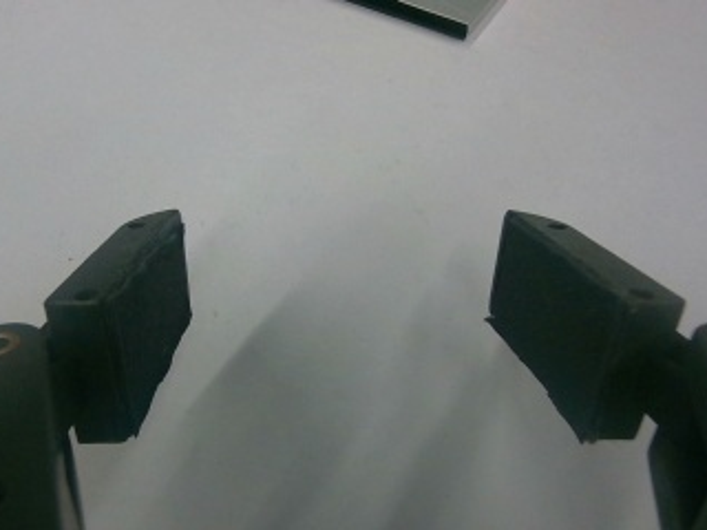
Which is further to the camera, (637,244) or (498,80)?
(498,80)

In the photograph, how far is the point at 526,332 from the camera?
0.314 ft

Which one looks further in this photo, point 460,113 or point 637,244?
point 460,113

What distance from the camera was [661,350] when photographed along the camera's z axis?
0.075m

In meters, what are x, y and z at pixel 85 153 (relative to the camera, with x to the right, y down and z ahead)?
(-0.087, -0.036, 0.148)

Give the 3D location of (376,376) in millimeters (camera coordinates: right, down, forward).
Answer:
(5, 26, 113)

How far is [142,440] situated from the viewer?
0.345ft

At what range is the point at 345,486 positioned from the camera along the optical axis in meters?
0.101

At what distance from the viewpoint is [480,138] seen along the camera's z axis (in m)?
0.148

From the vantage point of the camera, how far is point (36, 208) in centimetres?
13.7

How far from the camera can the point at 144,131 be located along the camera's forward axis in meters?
0.152

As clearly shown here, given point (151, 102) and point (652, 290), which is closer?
point (652, 290)

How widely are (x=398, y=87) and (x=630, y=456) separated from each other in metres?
0.121

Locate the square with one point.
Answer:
[429, 12]

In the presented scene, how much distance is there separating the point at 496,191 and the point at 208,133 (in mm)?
90

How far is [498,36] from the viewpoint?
171 mm
